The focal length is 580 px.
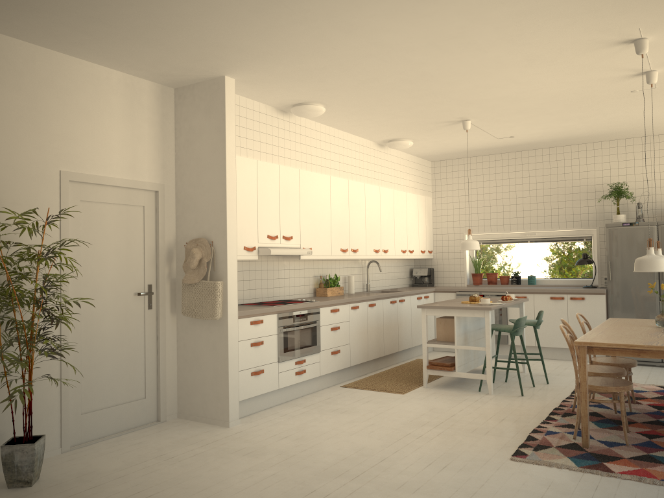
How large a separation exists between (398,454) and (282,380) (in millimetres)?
1689

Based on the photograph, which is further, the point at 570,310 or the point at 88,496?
the point at 570,310

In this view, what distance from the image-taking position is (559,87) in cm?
529

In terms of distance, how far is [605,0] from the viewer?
351 cm

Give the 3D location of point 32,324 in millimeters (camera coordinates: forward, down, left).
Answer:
(3594, 499, 1870)

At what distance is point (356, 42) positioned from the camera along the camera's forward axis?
411cm

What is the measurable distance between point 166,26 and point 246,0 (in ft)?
2.23

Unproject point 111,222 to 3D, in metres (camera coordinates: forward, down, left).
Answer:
(4.57, -0.18, 1.75)

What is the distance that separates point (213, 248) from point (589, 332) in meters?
3.04

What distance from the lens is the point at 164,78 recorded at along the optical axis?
190 inches

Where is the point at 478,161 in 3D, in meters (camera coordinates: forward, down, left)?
(8.68, -1.26, -2.22)

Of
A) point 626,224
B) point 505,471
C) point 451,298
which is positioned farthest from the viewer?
point 451,298

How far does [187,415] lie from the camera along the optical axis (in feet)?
16.2

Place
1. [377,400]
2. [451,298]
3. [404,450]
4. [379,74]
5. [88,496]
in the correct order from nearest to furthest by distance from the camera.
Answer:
[88,496] → [404,450] → [379,74] → [377,400] → [451,298]

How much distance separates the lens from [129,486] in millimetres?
3479

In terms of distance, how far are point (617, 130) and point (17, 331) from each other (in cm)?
678

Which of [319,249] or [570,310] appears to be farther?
[570,310]

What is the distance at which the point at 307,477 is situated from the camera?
3564 mm

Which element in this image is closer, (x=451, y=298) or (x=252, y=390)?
(x=252, y=390)

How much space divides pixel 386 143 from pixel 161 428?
4606 millimetres

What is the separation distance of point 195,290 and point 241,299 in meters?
0.98

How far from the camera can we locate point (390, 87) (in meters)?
5.18

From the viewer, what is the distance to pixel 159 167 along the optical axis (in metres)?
4.94
